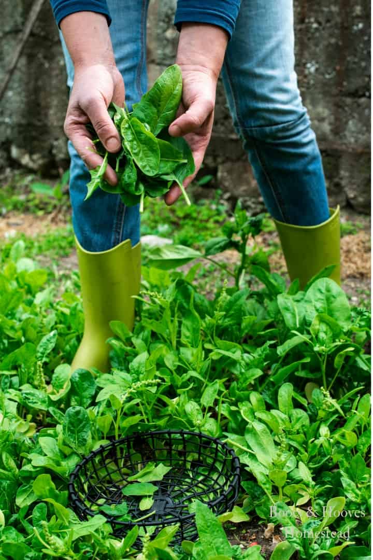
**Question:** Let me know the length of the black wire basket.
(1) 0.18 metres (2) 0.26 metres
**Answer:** (2)

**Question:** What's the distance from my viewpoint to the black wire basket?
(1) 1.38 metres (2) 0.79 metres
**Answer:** (1)

